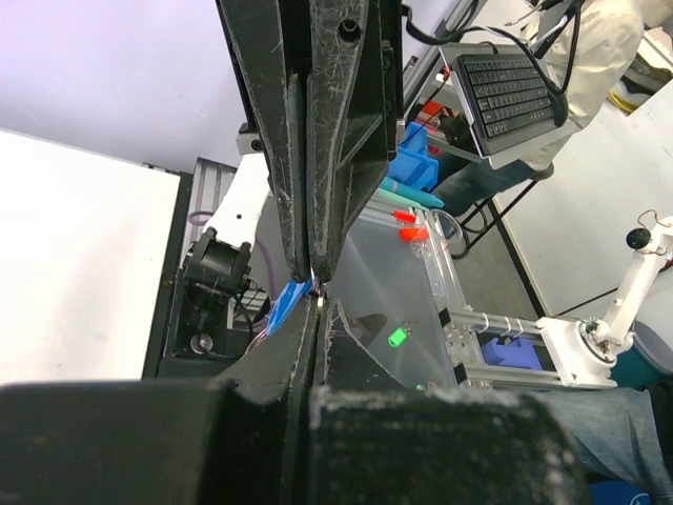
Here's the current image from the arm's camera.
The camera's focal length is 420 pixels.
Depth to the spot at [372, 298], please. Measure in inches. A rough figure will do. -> About 31 inches.
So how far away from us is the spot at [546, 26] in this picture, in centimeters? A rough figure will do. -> About 48 centimeters.
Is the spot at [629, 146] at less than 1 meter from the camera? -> No.
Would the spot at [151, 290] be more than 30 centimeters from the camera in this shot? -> Yes.
